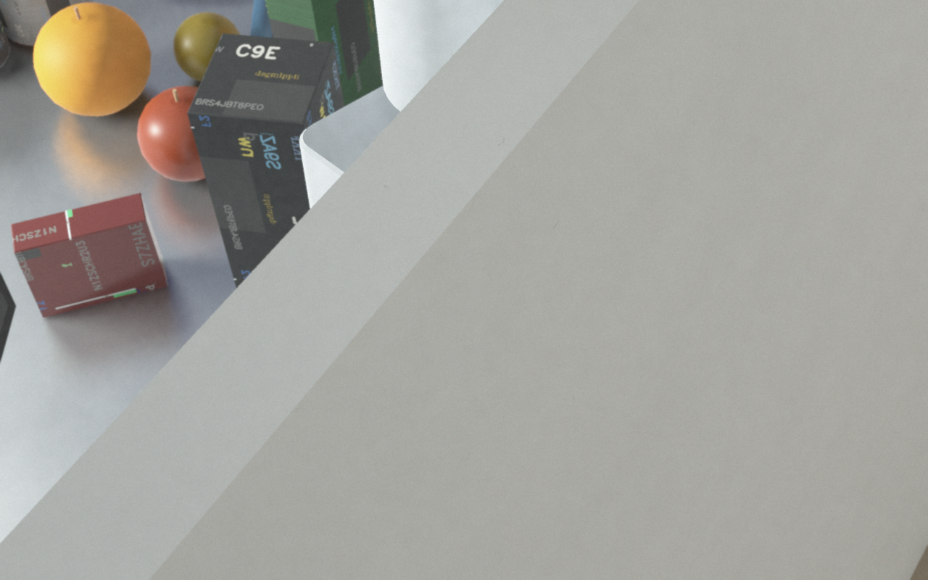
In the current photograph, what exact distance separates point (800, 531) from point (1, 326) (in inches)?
17.37

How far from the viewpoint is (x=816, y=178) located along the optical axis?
1.372 feet

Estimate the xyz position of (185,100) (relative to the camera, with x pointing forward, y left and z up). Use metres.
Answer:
(1.026, 0.192, 0.131)

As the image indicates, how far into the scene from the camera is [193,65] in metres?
1.098

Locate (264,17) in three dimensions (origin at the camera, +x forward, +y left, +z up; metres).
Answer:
(1.151, 0.154, 0.211)

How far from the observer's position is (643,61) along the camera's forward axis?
26.3 cm

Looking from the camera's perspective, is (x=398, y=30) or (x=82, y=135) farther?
(x=82, y=135)

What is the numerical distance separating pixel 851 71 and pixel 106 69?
29.78 inches

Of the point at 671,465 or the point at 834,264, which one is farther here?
the point at 834,264

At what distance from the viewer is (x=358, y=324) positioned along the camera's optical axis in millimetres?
209

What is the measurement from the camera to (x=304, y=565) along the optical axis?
8.78 inches

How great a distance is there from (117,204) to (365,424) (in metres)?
0.772

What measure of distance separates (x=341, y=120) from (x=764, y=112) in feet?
0.322

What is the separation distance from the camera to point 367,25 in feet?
3.333

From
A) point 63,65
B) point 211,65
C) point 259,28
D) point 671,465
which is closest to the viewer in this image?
point 671,465

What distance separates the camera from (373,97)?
0.331 metres

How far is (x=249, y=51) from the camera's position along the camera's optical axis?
2.729 feet
